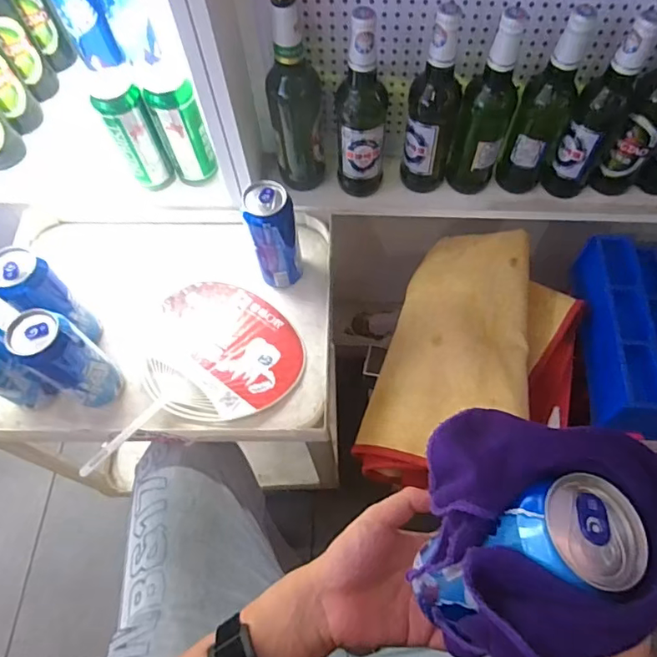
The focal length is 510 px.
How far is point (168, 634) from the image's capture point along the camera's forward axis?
1.846 ft

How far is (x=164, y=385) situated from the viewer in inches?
27.49

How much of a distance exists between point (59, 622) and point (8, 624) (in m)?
0.121

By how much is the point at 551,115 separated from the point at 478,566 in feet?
2.031

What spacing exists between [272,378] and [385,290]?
0.525m

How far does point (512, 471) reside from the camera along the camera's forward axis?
26.0cm

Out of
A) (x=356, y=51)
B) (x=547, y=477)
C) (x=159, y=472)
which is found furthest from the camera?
(x=159, y=472)

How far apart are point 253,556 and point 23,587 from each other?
32.29 inches

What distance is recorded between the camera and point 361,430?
752 mm

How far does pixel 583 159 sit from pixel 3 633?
143.7 cm

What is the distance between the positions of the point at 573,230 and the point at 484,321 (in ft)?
1.348

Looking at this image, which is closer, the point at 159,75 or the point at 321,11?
the point at 321,11

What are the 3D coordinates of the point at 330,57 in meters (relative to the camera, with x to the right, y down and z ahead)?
(0.004, -0.360, 0.682)

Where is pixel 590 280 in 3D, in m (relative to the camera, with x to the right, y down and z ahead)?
(0.402, -0.074, 0.760)

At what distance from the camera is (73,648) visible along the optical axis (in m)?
1.078

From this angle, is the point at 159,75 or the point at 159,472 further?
the point at 159,75

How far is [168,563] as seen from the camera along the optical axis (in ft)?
1.983

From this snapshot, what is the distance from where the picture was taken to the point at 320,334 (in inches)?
28.73

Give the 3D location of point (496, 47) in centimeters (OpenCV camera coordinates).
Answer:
(19.8, -33.0, 59.2)

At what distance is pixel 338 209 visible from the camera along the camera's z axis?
79.0 cm

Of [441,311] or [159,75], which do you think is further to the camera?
[159,75]

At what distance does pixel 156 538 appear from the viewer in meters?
0.626

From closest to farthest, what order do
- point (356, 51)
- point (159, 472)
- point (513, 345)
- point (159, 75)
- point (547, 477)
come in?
1. point (547, 477)
2. point (356, 51)
3. point (159, 472)
4. point (513, 345)
5. point (159, 75)
